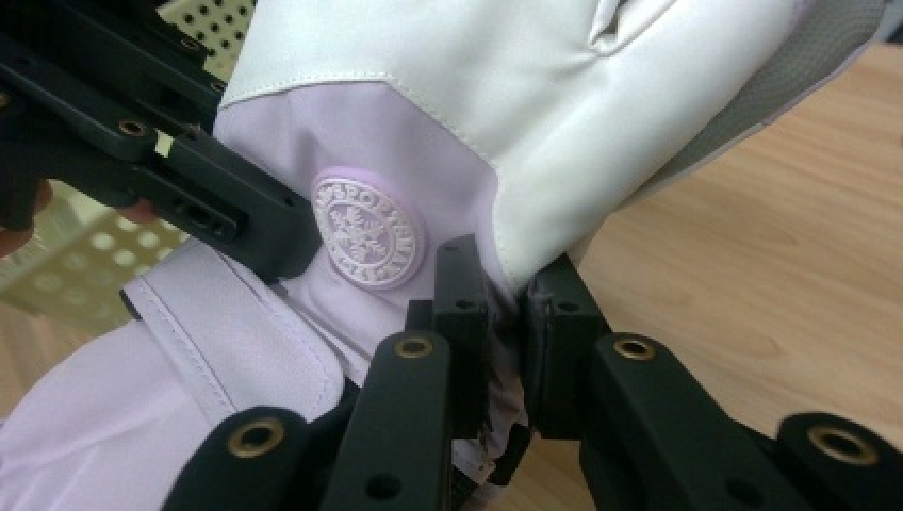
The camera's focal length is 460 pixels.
Query: What's the depth of the round embossed badge in this frame (cm)?
Result: Around 9.6 cm.
Query: The round embossed badge — how wide is it in reality (cm)?
Result: That'd be about 2.7 cm.
